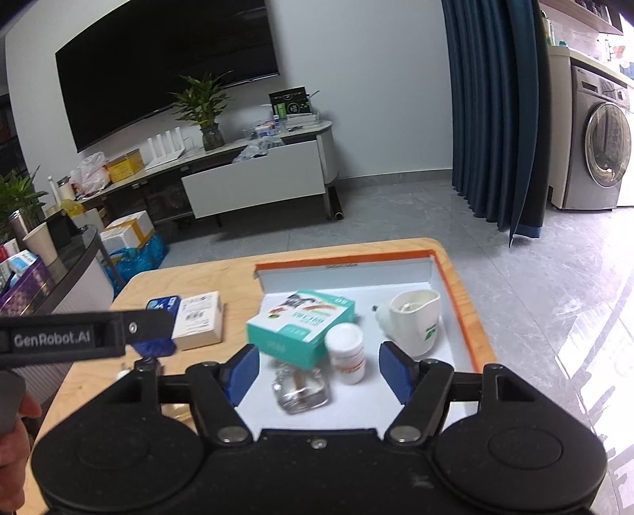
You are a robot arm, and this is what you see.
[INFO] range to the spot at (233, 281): 45 centimeters
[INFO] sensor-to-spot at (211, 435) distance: 6 centimeters
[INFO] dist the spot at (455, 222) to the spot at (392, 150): 60 centimeters
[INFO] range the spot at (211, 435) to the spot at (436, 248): 44 centimeters
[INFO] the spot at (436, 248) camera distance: 43 centimeters
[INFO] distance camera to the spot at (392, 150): 155 centimeters
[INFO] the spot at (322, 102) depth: 138 centimeters
